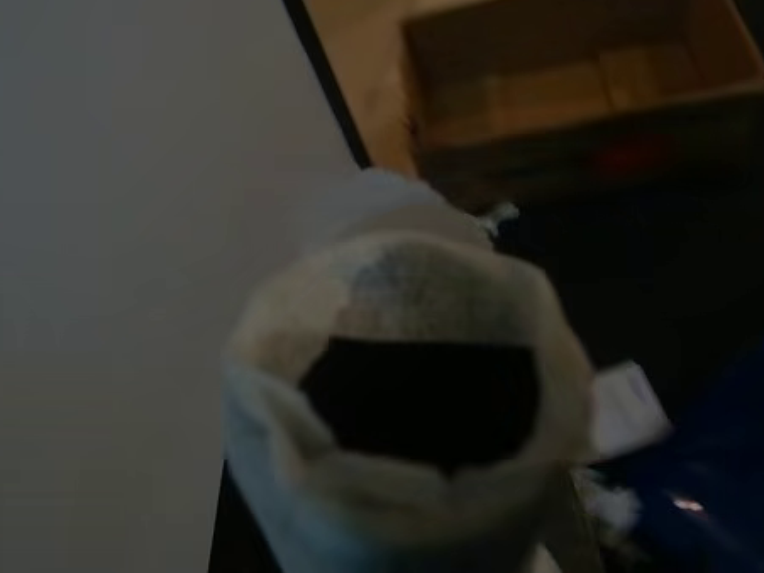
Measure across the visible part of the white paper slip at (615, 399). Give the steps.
Physical size ≈ 9.0 cm
Edge pixels: (604, 372), (635, 447)
Size in the image = √((635 - 604)² + (447 - 372)²) = 81 px
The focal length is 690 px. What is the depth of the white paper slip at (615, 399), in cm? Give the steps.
Distance from the camera = focal length · physical size / size in the image = 690 · 9.0 / 81 = 76.7 cm
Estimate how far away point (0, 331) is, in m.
0.42
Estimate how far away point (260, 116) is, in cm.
65.5
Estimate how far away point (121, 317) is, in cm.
51.5
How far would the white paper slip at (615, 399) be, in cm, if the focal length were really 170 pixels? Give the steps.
Distance from the camera = focal length · physical size / size in the image = 170 · 9.0 / 81 = 18.9 cm
